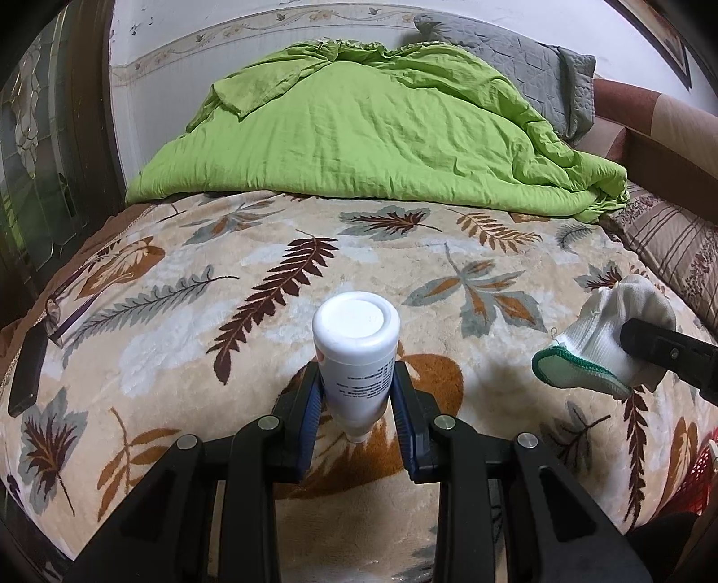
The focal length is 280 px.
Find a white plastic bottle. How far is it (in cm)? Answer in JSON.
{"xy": [355, 326], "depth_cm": 8.8}
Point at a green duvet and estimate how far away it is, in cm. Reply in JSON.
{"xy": [345, 120], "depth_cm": 48.0}
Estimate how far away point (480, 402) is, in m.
0.17
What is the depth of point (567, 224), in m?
0.47
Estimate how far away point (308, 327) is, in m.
0.23
